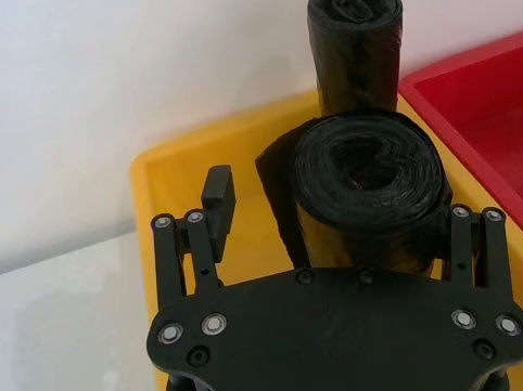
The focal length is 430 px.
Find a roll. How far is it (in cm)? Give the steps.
Position in the image: (354, 13)
Endpoints: (311, 48), (400, 42)
Size in pixels = √((400 - 311)² + (48 - 42)²) = 89 px
Real size ≈ 4.2 cm
Depth = focal length · real size / size in pixels = 430 · 4.2 / 89 = 20.3 cm
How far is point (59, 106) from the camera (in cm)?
25.7
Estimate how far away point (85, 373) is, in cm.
25.3
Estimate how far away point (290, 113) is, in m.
0.30
